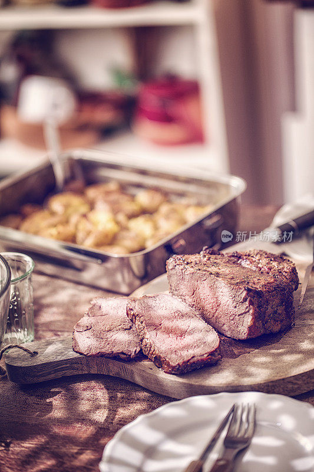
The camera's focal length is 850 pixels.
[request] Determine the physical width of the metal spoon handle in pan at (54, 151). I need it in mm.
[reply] 18 millimeters
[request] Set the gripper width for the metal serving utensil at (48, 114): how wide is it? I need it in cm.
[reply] 8.9 centimeters
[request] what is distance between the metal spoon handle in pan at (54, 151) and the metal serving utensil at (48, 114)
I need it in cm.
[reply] 15.3 centimeters
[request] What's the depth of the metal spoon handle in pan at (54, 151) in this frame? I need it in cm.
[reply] 124.7 centimeters
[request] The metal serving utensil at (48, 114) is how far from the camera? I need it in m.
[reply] 1.380 meters
